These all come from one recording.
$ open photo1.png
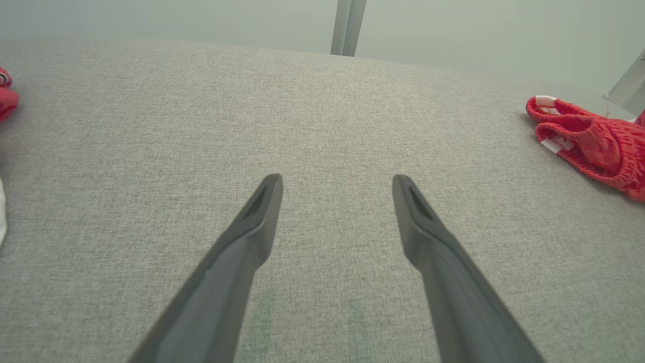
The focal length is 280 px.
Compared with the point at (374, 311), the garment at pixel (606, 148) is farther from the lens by 3.2 in.
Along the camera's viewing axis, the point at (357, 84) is 12.7 in out.
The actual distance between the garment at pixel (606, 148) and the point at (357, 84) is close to 9.8 in.
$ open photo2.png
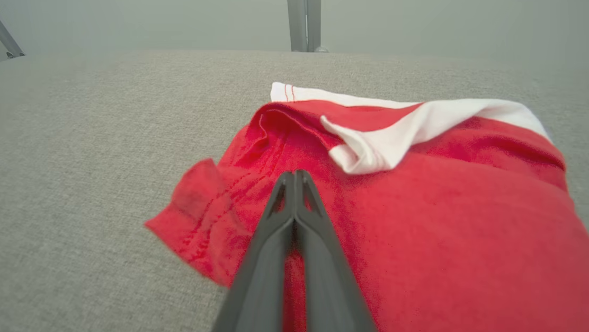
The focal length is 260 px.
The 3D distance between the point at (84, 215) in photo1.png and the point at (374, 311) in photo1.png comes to 7.0 in.
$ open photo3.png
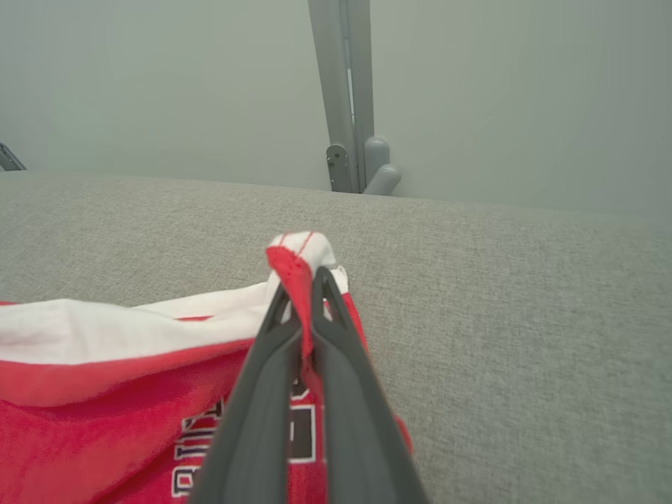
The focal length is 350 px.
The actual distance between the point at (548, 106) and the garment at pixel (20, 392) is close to 22.3 in.
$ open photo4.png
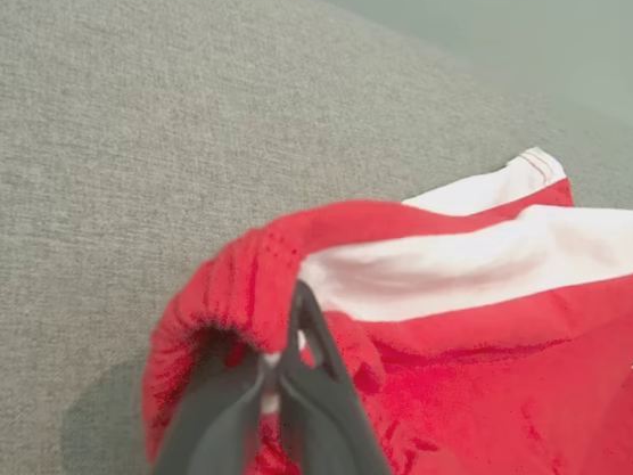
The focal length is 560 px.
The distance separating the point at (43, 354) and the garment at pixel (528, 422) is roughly 6.9 in.
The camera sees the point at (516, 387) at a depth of 8.6 in.
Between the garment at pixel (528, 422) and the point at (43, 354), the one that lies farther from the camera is the garment at pixel (528, 422).
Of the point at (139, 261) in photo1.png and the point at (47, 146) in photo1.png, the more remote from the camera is the point at (47, 146) in photo1.png.
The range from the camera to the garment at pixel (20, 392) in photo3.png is 5.6 in.
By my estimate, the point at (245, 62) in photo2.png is 11.9 in from the camera.
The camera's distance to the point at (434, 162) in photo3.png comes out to 21.9 in.
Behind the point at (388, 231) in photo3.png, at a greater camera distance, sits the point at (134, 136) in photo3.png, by 17.0 in.
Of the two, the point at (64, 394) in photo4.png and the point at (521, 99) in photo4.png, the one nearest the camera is the point at (64, 394) in photo4.png.
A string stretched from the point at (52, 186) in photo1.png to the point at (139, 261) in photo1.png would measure 3.4 in.
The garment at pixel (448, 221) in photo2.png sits 3.9 in from the camera.
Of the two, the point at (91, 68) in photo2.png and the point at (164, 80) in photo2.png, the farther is the point at (91, 68) in photo2.png.
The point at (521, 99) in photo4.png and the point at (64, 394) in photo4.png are 13.6 in apart.
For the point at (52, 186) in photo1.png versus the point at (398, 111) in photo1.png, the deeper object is the point at (398, 111) in photo1.png.
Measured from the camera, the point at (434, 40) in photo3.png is 16.9 in away.
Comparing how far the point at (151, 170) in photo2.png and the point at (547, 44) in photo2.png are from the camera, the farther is the point at (547, 44) in photo2.png.
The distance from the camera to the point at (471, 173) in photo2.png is 4.3 in.
